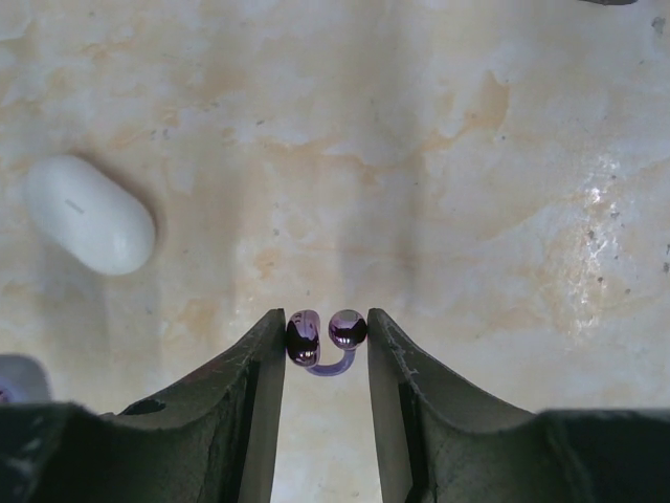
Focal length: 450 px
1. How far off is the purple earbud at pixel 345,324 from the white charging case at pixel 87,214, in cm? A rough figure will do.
13 centimetres
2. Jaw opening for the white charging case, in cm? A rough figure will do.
4 centimetres
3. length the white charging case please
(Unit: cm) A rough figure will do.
6 centimetres
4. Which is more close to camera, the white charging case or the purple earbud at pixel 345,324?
the purple earbud
